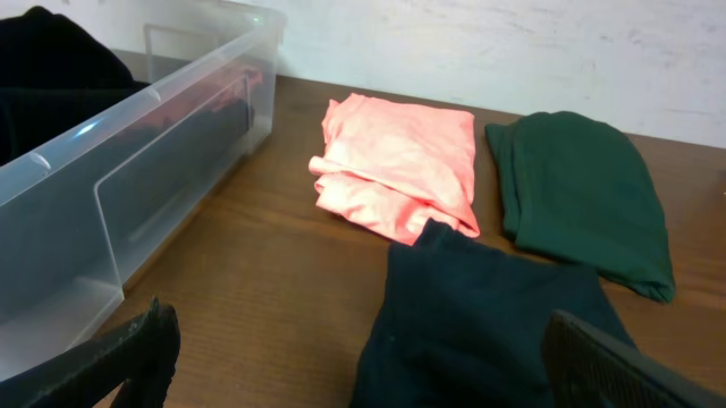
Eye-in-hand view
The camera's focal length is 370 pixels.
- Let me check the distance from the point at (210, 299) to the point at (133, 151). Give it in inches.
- 4.5 inches
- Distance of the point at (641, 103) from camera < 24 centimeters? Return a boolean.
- False
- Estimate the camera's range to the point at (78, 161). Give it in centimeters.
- 18.6 centimeters
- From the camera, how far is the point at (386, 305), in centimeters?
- 26.1 centimeters
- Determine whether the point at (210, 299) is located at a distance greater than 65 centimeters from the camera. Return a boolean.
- False
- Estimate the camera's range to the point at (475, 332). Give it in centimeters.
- 23.7 centimeters
